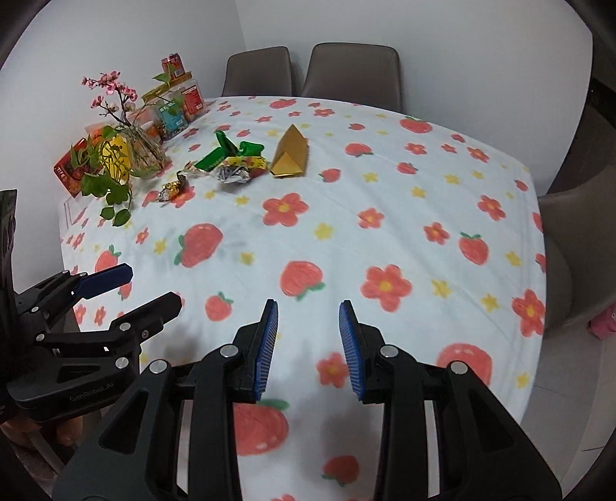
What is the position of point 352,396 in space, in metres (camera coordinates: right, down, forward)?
(0.042, 0.140, 0.188)

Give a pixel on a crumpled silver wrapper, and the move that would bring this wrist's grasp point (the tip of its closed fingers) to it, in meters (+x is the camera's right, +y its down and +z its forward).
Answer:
[234, 174], offset (-0.117, -0.151, 0.219)

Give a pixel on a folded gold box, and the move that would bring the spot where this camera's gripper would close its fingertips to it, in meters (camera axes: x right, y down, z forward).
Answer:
(290, 154), offset (-0.029, -0.179, 0.215)

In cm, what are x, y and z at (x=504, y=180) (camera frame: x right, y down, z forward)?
(38.1, -12.9, 32.7)

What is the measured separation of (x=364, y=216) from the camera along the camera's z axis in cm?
31.0

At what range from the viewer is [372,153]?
0.40 meters

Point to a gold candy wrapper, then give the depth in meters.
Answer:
(172, 190), 0.380 meters

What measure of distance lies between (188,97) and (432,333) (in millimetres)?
850

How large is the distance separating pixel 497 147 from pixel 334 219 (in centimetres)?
100.5

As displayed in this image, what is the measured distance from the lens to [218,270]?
0.29 metres

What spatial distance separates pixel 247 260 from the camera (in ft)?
0.96

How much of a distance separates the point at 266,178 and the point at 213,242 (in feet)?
0.47

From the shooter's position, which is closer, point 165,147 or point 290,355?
point 290,355

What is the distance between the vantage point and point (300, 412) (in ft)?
0.60

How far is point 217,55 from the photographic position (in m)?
0.89

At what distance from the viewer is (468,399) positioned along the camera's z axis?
49 millimetres

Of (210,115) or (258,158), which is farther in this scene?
(210,115)

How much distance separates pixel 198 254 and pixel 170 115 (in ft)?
1.77

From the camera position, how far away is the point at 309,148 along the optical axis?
0.42 m

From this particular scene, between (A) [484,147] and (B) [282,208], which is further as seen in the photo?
(A) [484,147]
